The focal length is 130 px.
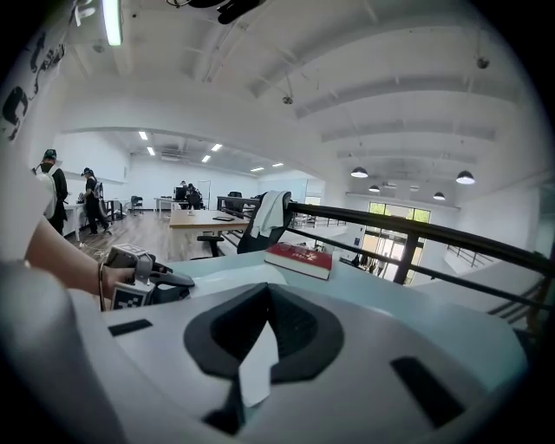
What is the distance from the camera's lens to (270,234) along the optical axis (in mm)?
999

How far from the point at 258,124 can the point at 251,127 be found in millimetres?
266

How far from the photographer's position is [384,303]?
0.981 feet

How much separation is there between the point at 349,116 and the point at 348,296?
14.537ft

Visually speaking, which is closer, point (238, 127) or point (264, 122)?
point (238, 127)

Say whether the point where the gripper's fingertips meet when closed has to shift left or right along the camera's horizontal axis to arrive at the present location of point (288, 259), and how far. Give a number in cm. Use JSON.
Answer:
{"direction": "right", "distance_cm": 7.1}

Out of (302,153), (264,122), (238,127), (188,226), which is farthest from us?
(302,153)

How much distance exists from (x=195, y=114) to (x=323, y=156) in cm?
437.3

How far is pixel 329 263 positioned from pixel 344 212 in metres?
0.409

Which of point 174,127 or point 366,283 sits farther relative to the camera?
point 174,127

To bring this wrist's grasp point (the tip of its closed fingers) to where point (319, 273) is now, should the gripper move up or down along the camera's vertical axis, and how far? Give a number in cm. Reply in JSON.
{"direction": "down", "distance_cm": 14.0}

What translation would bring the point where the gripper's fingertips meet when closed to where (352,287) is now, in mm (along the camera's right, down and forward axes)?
(295, 183, 293)

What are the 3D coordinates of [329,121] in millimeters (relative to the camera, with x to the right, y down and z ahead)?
(1720, -3038, 3220)

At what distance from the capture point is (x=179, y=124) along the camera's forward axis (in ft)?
6.066

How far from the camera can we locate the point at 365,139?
3333mm

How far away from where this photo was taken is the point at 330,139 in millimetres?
3896

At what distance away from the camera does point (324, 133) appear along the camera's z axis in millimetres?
3852

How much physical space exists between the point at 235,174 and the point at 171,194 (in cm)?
311.2

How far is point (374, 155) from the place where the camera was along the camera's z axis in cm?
379.0

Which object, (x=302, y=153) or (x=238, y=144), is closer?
(x=238, y=144)

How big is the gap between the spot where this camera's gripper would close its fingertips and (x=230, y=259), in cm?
47.7

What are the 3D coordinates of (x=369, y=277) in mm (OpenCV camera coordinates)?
(418, 241, 461)

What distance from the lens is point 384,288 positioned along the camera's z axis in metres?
0.377

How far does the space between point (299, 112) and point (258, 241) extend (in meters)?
4.043

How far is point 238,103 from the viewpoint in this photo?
2373 millimetres

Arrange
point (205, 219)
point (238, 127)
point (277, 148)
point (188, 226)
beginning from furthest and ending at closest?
point (277, 148) > point (238, 127) > point (205, 219) > point (188, 226)

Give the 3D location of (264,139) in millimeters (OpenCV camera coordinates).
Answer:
(-217, -2176, 3104)
